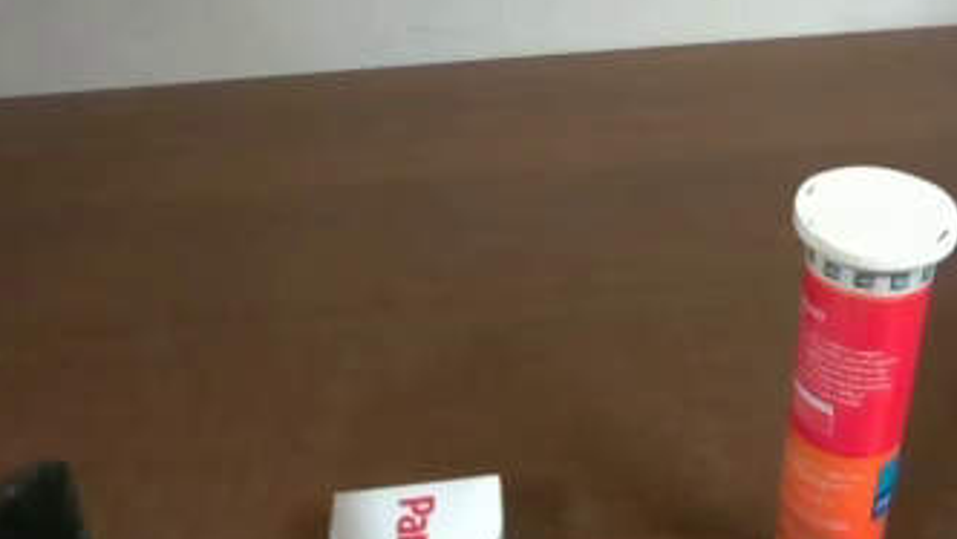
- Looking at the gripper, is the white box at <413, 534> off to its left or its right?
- Left
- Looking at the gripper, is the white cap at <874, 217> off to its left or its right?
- Right
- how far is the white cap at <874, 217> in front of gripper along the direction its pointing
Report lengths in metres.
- 0.105 metres
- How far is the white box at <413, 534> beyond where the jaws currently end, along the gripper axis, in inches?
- 4.7 inches
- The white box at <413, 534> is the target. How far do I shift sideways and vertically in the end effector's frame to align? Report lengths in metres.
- Left 0.037 metres, down 0.134 metres
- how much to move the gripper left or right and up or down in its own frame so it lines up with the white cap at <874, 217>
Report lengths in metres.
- Right 0.071 metres, down 0.024 metres
